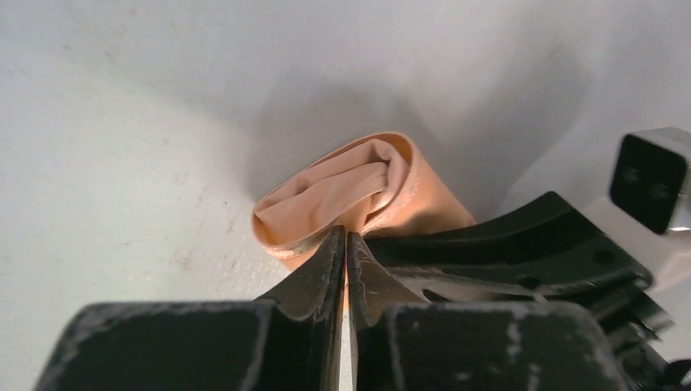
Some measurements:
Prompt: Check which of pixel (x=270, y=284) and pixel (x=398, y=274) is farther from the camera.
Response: pixel (x=270, y=284)

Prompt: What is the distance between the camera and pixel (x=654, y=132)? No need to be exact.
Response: 7 inches

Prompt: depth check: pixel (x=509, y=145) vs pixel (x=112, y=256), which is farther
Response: pixel (x=509, y=145)

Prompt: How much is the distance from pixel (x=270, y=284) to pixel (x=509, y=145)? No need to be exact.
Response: 6 inches

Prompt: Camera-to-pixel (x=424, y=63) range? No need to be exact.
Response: 6 inches

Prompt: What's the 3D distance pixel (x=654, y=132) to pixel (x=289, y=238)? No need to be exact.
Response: 7 inches

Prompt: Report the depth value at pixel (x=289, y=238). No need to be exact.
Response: 6 inches

